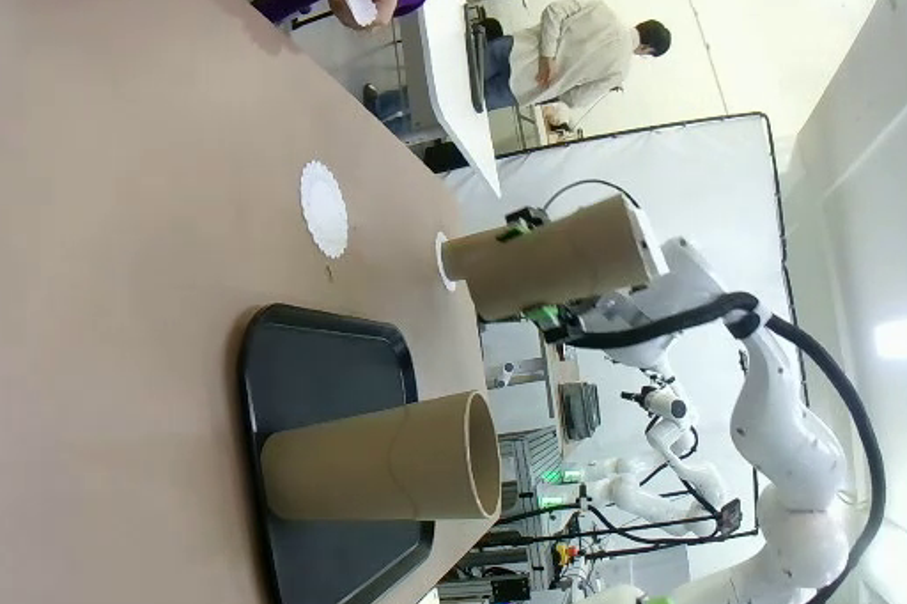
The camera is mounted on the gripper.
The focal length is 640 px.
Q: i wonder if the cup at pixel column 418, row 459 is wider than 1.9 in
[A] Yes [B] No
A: [A]
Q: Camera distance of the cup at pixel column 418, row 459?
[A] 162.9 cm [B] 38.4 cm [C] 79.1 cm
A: [B]
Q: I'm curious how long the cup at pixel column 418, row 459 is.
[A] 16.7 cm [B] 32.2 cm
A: [A]
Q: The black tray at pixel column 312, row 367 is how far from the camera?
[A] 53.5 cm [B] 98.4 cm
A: [A]
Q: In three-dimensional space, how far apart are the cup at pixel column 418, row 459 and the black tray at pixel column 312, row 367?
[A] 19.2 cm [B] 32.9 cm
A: [A]
